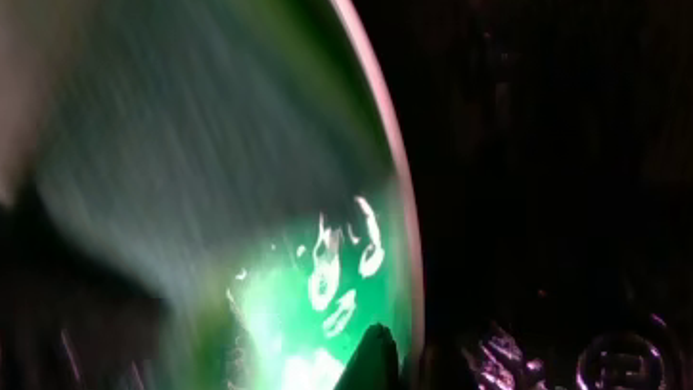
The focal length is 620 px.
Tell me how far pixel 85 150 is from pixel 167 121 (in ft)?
0.061

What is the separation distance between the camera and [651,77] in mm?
85

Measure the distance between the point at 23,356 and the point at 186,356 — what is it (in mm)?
35

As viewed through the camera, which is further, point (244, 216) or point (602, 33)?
point (244, 216)

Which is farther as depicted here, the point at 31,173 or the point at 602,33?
the point at 31,173

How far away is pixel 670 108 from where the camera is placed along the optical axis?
8.5 cm

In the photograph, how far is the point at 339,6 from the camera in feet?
0.324

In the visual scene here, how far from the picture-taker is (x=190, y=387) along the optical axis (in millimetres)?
122

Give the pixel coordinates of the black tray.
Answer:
(692, 96)

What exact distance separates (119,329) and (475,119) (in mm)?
79

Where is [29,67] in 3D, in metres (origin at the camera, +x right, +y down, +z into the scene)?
(-0.059, -0.024, 0.119)

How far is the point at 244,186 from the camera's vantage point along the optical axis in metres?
0.109

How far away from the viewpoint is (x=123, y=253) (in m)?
0.121

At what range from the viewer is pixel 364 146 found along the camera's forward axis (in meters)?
0.102

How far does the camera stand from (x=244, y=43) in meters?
0.104

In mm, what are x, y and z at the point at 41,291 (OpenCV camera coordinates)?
(-60, 19, 129)

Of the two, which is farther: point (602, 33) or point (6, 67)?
point (6, 67)
